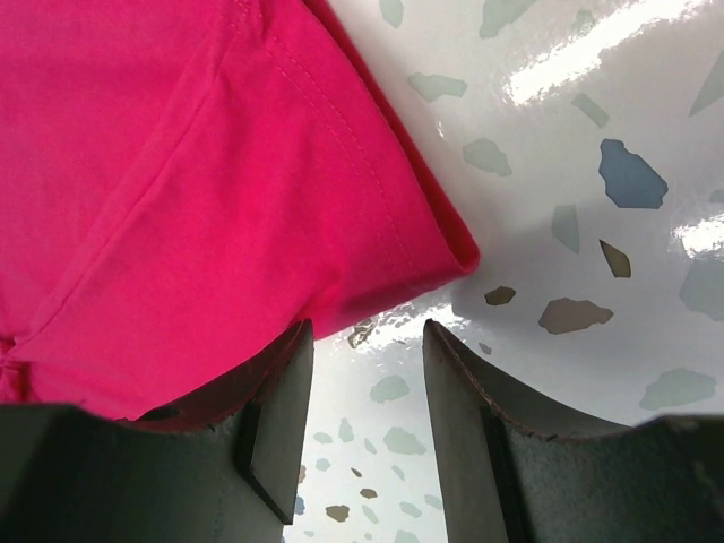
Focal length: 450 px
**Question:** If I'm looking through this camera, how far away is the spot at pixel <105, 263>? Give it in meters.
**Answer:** 0.252

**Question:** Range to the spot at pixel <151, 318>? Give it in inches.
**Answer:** 9.9

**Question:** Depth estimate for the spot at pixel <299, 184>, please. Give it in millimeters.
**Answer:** 166

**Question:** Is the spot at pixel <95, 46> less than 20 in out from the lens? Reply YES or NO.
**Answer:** YES.

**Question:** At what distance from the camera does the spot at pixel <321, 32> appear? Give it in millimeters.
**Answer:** 138

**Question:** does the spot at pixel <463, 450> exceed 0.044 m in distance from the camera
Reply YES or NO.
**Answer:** YES.

